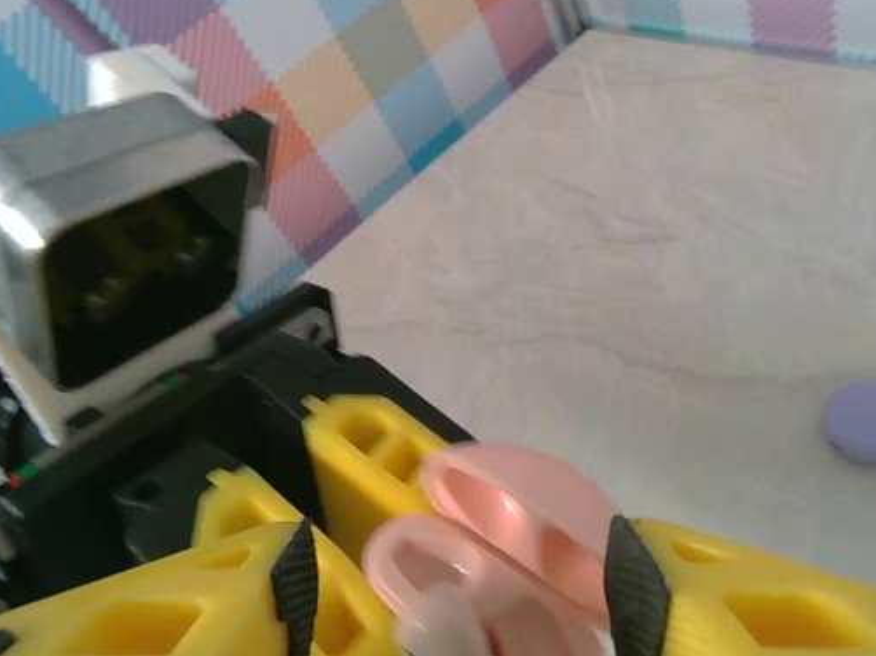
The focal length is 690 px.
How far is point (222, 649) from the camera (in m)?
0.07
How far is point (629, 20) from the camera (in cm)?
82.8
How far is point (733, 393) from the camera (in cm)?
44.6
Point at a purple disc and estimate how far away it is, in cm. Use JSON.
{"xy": [871, 421], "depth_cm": 38.2}
